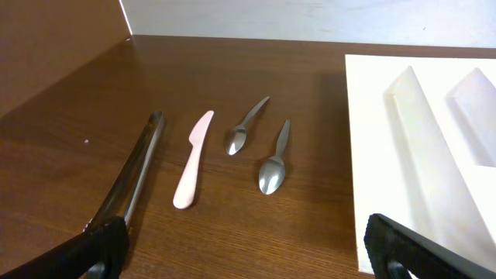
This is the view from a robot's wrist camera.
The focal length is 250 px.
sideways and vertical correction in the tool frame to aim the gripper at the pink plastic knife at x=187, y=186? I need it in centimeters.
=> left: 6.8 centimeters; down: 9.7 centimeters
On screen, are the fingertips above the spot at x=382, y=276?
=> yes
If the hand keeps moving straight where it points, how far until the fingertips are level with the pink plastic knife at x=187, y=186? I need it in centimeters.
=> roughly 15.8 centimeters
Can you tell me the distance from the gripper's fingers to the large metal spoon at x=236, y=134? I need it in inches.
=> roughly 9.3 inches
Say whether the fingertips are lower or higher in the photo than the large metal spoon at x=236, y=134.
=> lower
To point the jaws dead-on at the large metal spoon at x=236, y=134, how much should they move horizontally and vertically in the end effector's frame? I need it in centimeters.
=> left: 1.6 centimeters; down: 6.6 centimeters
